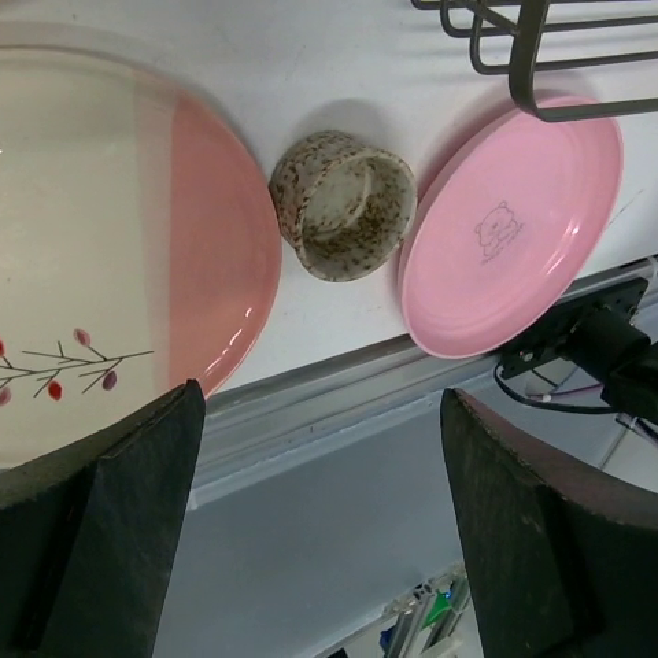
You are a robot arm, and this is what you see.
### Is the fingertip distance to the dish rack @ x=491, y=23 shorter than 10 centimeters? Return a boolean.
False

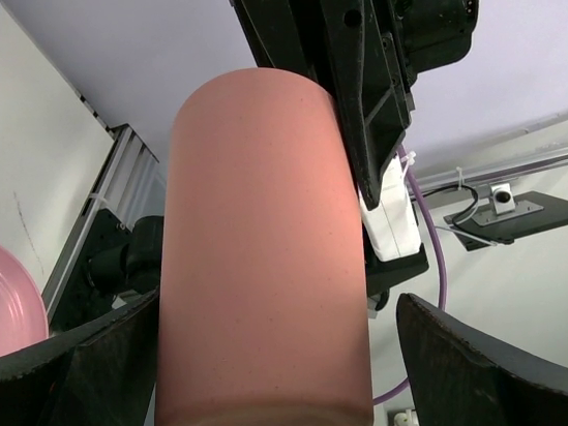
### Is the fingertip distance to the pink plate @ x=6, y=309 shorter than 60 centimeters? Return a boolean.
True

